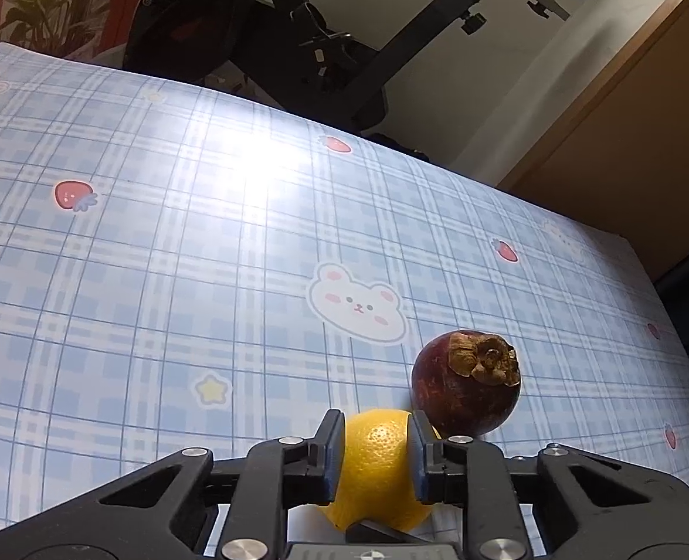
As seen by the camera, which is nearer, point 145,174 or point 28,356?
point 28,356

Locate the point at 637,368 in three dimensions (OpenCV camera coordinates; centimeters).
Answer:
(28.7, 8.3, 35.6)

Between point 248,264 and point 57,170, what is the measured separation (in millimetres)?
132

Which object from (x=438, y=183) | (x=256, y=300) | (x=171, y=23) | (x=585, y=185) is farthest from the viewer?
(x=171, y=23)

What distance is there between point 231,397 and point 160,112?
215 mm

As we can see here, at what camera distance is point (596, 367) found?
0.32 m

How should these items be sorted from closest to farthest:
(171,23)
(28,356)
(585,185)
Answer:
(28,356) → (585,185) → (171,23)

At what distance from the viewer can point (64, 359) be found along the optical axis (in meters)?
0.16

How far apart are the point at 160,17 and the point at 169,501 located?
1.07 m

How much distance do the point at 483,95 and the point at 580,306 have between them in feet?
2.83

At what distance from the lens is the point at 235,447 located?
170 millimetres

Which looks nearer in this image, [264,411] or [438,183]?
[264,411]

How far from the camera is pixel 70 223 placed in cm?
19.7

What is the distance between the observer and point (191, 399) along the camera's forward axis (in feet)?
0.57

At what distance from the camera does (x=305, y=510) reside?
0.540ft

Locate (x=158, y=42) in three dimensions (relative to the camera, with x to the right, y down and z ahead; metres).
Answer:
(-0.450, -0.572, 0.872)

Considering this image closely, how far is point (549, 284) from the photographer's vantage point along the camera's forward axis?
1.194 feet

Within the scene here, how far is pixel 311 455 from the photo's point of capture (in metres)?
0.10

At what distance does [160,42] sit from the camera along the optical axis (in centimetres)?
87.1

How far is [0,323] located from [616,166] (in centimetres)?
66.7

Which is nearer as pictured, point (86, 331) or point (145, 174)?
point (86, 331)

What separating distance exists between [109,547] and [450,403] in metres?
0.16

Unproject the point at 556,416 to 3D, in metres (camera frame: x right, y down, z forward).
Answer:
(0.144, 0.092, 0.264)
